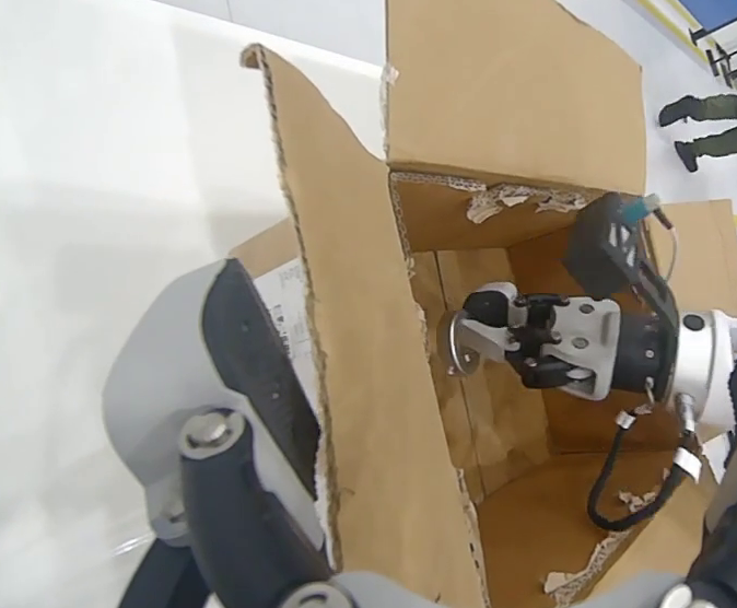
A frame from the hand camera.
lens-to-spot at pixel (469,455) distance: 17.9 inches
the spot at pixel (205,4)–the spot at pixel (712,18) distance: 141.1 inches
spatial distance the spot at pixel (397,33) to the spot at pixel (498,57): 3.1 inches
